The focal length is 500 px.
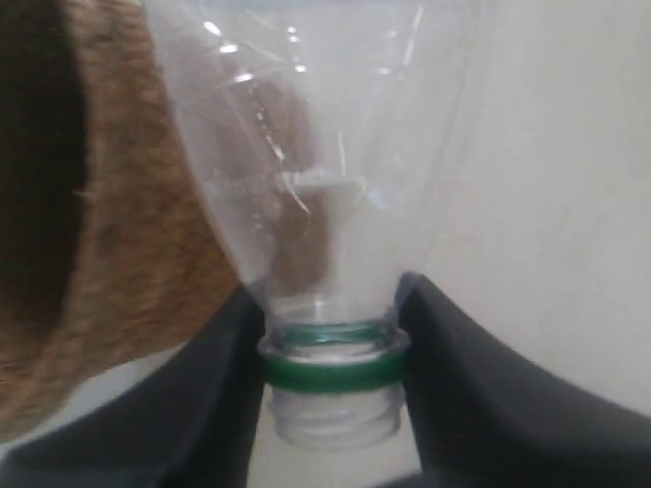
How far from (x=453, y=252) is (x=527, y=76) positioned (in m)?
0.125

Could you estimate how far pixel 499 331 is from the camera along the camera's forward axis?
1.049ft

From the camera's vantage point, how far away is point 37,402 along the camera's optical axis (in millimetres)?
196

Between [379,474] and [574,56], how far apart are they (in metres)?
0.303

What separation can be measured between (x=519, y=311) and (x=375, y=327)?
9.85 inches

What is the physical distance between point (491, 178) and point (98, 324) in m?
0.251

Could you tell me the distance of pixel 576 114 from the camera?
1.025ft

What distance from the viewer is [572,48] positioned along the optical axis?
0.318 meters

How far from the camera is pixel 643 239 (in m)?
0.288

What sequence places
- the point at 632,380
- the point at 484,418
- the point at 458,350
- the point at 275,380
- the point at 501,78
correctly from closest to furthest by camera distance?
1. the point at 484,418
2. the point at 458,350
3. the point at 275,380
4. the point at 632,380
5. the point at 501,78

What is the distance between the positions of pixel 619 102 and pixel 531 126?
0.163 feet

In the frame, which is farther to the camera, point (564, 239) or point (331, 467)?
point (331, 467)

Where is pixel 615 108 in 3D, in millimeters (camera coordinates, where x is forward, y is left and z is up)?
(301, -174, 67)

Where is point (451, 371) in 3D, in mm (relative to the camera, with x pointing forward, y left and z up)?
(75, -19, -22)

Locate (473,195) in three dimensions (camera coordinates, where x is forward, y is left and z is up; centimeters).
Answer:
(33.8, -10.1, 1.7)

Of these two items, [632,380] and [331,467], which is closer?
[632,380]

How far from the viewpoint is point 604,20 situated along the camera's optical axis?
310 millimetres

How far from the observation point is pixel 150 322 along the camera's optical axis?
0.228 m

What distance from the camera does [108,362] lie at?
22.1 centimetres

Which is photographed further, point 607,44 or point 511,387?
point 607,44

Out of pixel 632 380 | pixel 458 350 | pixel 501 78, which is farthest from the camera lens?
pixel 501 78

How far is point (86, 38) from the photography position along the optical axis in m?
0.182
